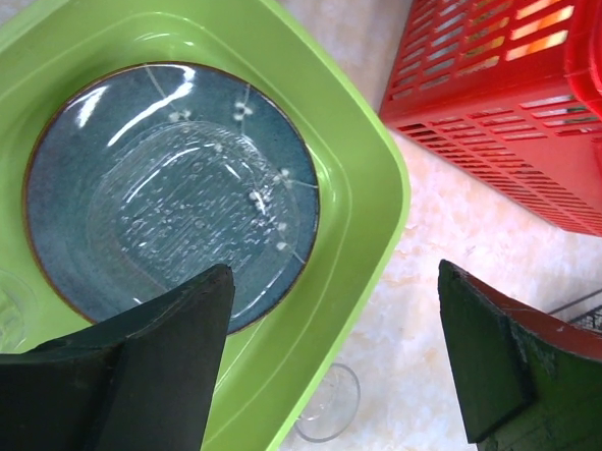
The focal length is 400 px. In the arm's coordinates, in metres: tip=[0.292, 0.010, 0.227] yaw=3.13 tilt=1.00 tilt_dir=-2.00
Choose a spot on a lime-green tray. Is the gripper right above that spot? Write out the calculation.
Lime-green tray: pixel (98, 24)
Going straight down, the gripper lands at: (206, 248)
Gap right in the picture: about -0.076 m
Gap up in the picture: about 0.150 m
Picture right, in the arm's axes = (cos(yaw), sin(yaw)) = (cos(3.13), sin(3.13)) = (-1.000, 0.012)
Picture up, in the arm's axes = (-sin(yaw), cos(yaw)) = (-0.012, -1.000)
Move = gap right * picture right + gap up * picture up = -0.076 * (-1.000, 0.012) + 0.150 * (-0.012, -1.000) = (0.074, -0.151) m
Goal = tip + move = (0.292, 0.010) + (0.074, -0.151) = (0.366, -0.141) m
Distance to move = sqrt(0.074^2 + (-0.151)^2) = 0.168 m
Lined up (within 0.02 m)? 0.168 >= 0.02, so no
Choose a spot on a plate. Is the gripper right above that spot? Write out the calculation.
Plate: pixel (170, 172)
Going straight down, the gripper lands at: (206, 248)
Gap right in the picture: about -0.028 m
Gap up in the picture: about 0.059 m
Picture right, in the arm's axes = (cos(yaw), sin(yaw)) = (cos(3.13), sin(3.13)) = (-1.000, 0.012)
Picture up, in the arm's axes = (-sin(yaw), cos(yaw)) = (-0.012, -1.000)
Move = gap right * picture right + gap up * picture up = -0.028 * (-1.000, 0.012) + 0.059 * (-0.012, -1.000) = (0.027, -0.059) m
Goal = tip + move = (0.292, 0.010) + (0.027, -0.059) = (0.319, -0.049) m
Distance to move = sqrt(0.027^2 + (-0.059)^2) = 0.065 m
Lined up (within 0.02 m)? 0.065 >= 0.02, so no
